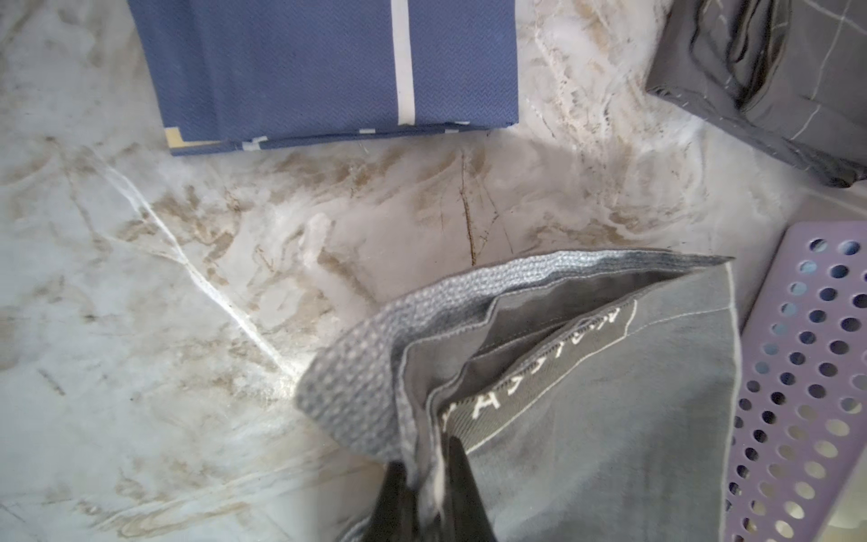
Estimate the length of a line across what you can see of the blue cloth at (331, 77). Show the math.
Real span ≈ 17.6 cm
Opposite edges: (151, 77), (516, 77)
Span in the image = 516 - 151 = 365 px
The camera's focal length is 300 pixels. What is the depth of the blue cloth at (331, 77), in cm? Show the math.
Distance from the camera = focal length × real span / span in the image = 300 × 17.6 / 365 = 14.5 cm
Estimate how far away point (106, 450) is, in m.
0.18
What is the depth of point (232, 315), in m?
0.17
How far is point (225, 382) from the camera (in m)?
0.18
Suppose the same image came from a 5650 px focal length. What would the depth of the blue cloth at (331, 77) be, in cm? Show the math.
Distance from the camera = focal length × real span / span in the image = 5650 × 17.6 / 365 = 272.4 cm
